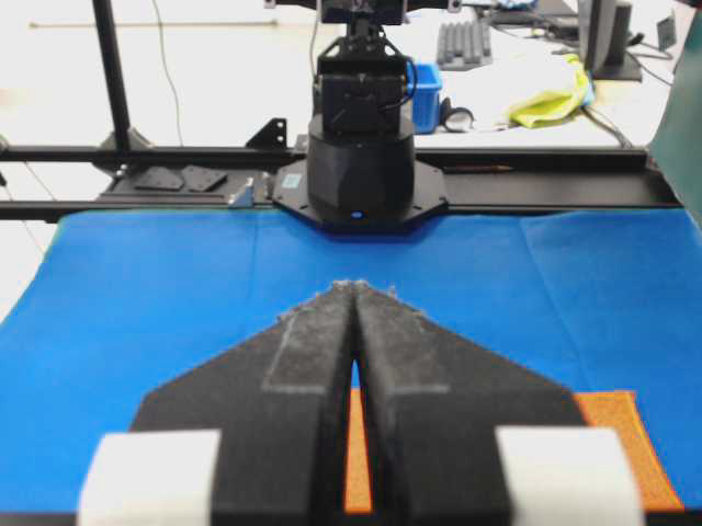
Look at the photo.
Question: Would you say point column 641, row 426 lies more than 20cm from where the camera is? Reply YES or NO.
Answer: YES.

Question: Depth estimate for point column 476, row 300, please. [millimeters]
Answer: 577mm.

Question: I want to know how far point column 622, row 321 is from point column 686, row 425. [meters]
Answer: 0.110m.

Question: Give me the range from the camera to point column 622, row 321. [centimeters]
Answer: 55.3cm.

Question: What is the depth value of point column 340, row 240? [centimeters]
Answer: 64.9cm.

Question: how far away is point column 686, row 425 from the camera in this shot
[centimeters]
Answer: 46.2cm.

